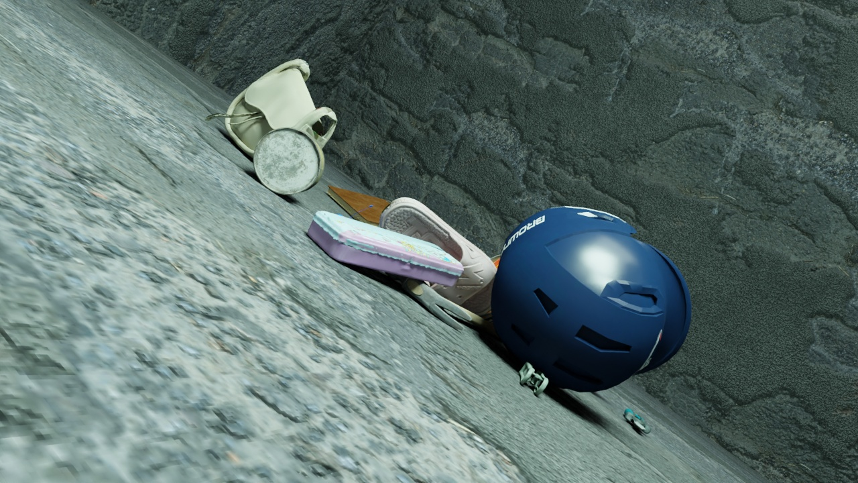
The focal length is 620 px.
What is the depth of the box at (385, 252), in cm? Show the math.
Endpoints: (308, 229), (461, 275)
True size: about 19.2 cm
Apparent size = sqrt((461 - 308)^2 + (275 - 229)^2) = 160 px
Distance = focal length * true size / apparent size = 620 * 19.2 / 160 = 74.4 cm
